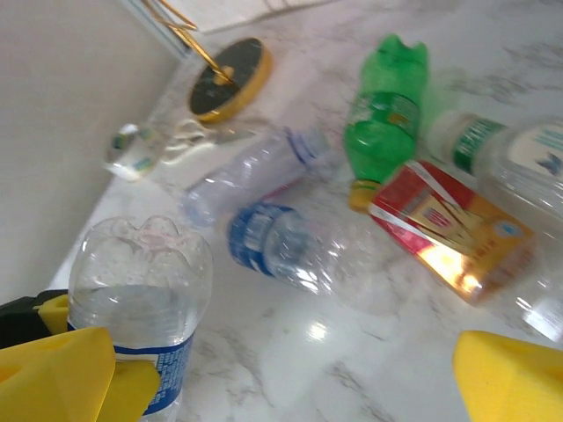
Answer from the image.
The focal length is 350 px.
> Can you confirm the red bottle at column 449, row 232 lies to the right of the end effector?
yes
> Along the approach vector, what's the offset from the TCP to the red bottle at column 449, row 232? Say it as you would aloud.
one hundred sixteen millimetres
